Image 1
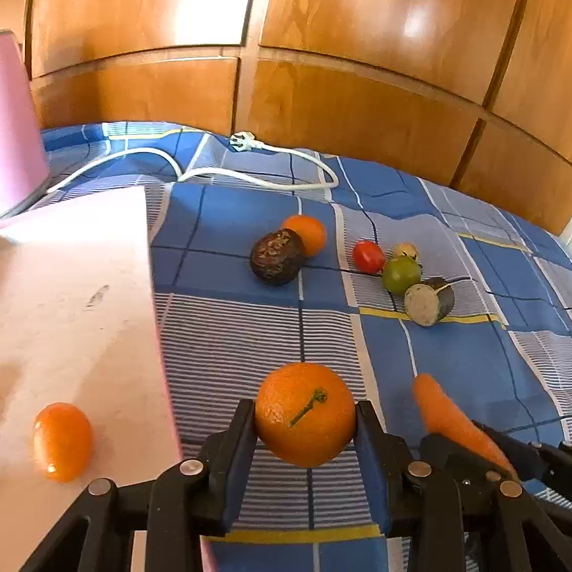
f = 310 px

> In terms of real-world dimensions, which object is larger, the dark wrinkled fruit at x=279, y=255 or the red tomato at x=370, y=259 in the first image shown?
dark wrinkled fruit
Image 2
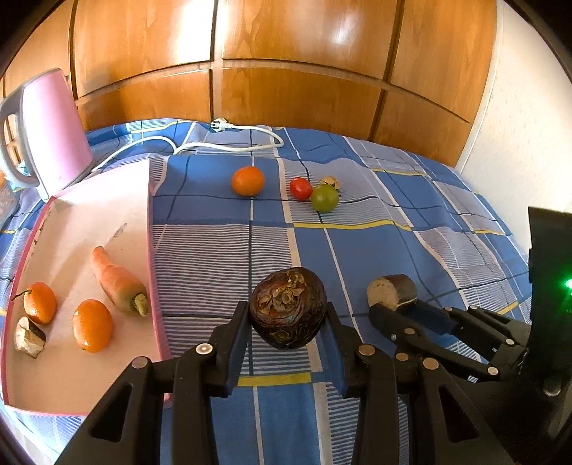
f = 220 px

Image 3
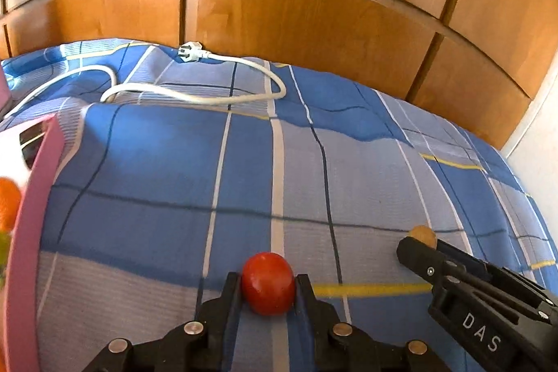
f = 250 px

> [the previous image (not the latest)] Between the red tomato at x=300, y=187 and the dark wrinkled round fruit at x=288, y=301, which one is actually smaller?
red tomato
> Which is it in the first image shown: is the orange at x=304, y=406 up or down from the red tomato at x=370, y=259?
down
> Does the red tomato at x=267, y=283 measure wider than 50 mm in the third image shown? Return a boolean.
false
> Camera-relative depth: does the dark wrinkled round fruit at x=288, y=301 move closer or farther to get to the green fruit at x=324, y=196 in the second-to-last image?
farther
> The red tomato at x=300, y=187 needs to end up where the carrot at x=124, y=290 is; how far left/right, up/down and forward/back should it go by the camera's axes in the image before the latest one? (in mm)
left 130, down 101, back 134
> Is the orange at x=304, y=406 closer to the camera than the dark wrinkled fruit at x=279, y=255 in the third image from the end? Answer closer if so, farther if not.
closer
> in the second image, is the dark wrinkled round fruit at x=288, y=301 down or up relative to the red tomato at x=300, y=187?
down
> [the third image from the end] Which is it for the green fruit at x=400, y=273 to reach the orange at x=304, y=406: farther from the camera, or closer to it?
closer
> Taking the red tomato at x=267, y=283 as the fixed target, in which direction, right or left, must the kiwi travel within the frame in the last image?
left
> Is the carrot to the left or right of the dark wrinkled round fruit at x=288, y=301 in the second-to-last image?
left
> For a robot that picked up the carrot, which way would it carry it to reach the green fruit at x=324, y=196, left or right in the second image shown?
right
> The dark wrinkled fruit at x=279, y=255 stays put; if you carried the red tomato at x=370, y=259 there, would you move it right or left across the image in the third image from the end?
left
